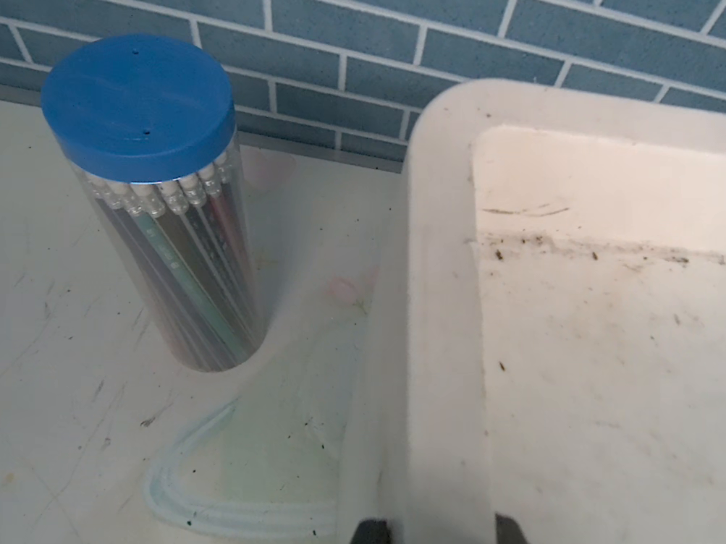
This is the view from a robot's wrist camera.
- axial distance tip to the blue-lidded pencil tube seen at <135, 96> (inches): 5.3
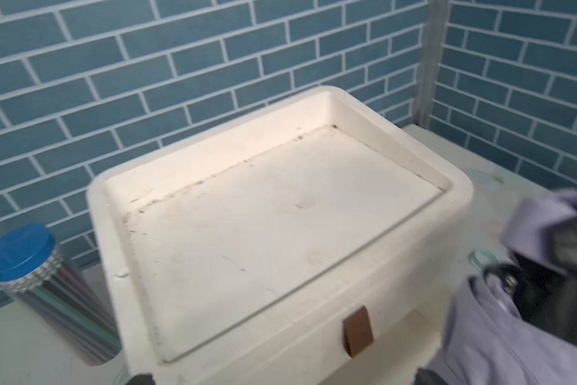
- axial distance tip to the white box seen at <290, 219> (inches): 6.2
